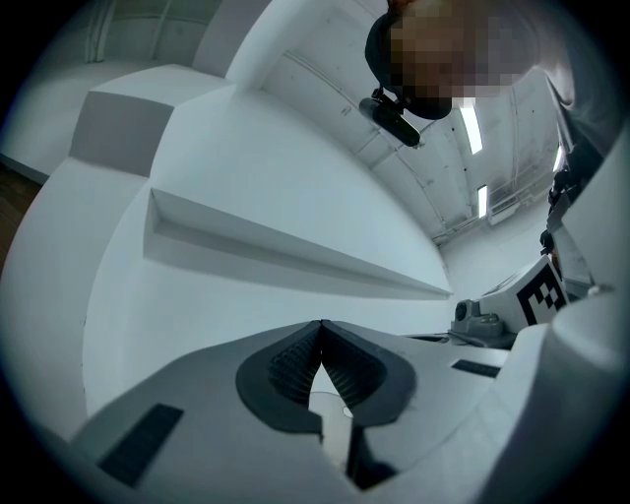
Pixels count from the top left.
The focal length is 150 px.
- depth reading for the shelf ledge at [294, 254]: 62.0cm.
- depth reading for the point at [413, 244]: 159.1cm.
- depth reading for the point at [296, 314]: 54.8cm.
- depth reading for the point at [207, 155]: 39.0cm.
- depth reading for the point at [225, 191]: 39.3cm.
